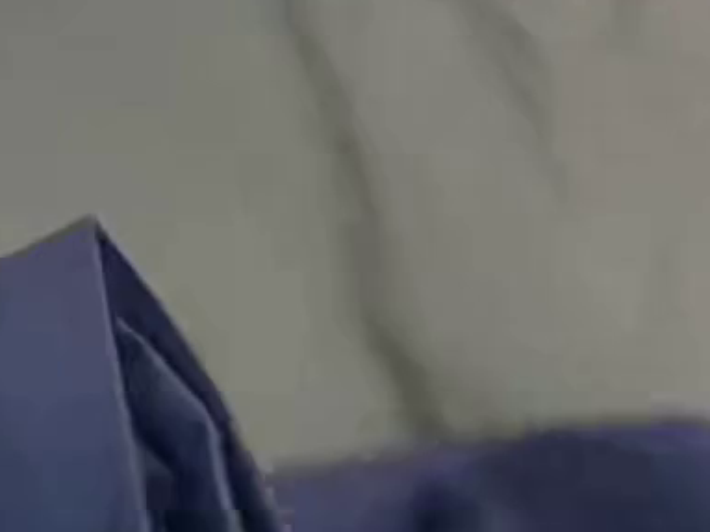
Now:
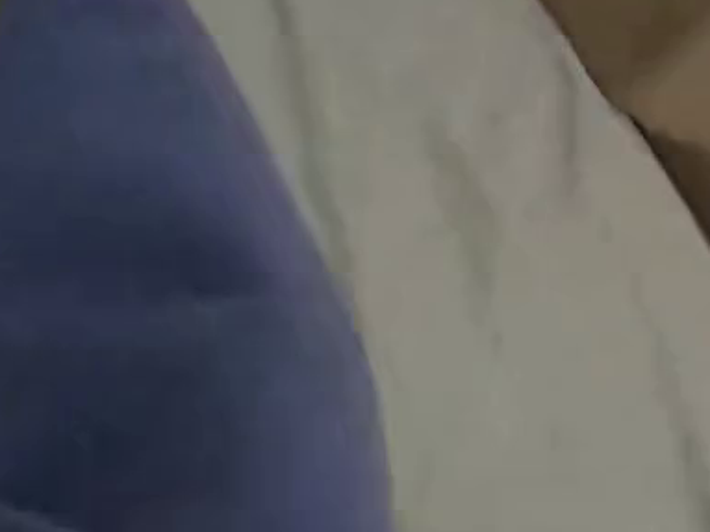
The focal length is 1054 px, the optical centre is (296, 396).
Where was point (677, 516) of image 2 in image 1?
out of view
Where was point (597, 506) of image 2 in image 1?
out of view
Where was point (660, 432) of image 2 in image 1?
out of view
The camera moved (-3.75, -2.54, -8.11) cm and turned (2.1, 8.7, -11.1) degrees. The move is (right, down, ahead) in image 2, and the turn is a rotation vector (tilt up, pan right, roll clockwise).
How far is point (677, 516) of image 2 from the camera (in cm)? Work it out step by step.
Same point in image 1: out of view, so can't triangulate
Depth by eye ~ 53.0 cm
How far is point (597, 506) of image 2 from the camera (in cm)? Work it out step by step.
Same point in image 1: out of view, so can't triangulate
Depth by eye ~ 48.5 cm
